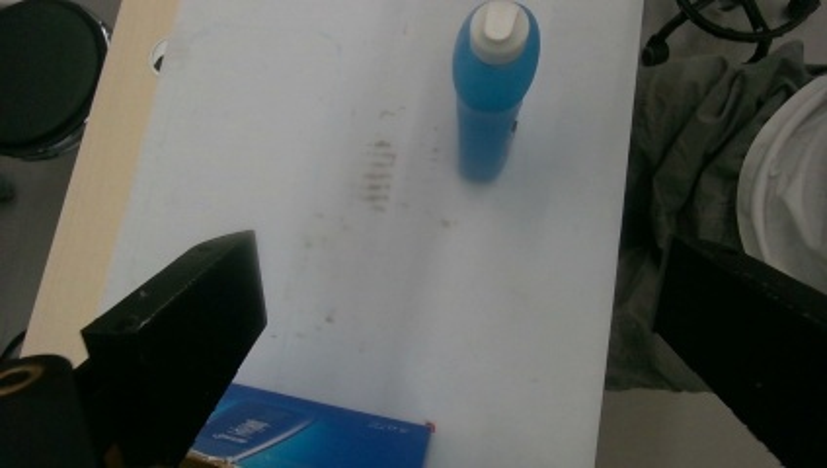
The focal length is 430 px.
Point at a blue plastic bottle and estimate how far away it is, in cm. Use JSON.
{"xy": [498, 39], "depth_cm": 22.4}
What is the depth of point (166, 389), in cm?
6.7
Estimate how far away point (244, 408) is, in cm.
33.9
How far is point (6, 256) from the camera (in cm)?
125.1
